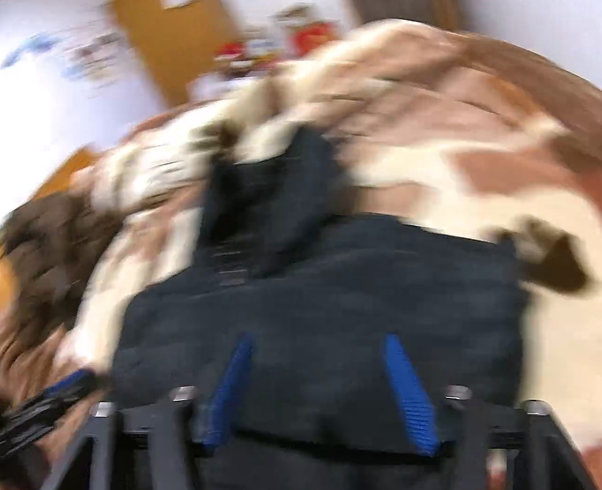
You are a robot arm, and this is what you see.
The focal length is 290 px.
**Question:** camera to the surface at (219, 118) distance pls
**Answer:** around 62.5 cm

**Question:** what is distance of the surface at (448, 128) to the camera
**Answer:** around 41.6 cm

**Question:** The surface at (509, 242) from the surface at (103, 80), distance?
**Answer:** around 251.0 cm

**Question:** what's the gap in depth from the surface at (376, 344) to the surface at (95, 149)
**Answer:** around 127.0 cm

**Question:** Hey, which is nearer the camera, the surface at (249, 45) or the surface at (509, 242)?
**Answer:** the surface at (509, 242)

